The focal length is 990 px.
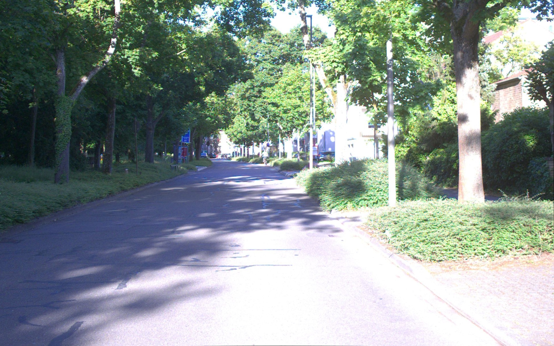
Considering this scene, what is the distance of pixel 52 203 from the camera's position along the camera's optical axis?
2416cm

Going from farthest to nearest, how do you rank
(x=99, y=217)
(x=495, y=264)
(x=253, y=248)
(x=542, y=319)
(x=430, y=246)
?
(x=99, y=217)
(x=253, y=248)
(x=430, y=246)
(x=495, y=264)
(x=542, y=319)

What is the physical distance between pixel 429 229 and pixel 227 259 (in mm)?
2979

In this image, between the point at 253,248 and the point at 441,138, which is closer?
the point at 253,248

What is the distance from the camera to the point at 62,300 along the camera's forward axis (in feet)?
35.0

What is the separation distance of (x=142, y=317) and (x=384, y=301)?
2.58 meters

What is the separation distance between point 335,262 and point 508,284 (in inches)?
135

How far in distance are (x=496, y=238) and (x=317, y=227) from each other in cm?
761

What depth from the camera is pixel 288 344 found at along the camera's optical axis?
8.11 m

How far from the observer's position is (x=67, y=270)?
1354cm

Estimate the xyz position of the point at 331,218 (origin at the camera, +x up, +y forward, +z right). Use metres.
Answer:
(-1.15, 23.26, 1.33)

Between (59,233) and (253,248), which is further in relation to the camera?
(59,233)

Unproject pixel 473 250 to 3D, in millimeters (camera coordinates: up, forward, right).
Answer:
(-1064, 13052, 2617)

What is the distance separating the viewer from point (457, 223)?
1411 cm

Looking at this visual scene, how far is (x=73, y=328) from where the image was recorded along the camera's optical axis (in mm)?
8998

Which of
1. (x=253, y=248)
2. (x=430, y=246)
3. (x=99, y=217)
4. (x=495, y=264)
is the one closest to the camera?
(x=495, y=264)

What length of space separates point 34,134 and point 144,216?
113 ft

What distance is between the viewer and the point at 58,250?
52.6ft

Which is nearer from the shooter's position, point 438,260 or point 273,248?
point 438,260

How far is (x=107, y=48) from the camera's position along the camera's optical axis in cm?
4002

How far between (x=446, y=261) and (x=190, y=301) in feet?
13.2

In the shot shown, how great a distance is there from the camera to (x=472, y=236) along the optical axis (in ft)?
43.3

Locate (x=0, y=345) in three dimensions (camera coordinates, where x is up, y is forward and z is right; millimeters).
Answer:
(-1457, 8249, -2291)
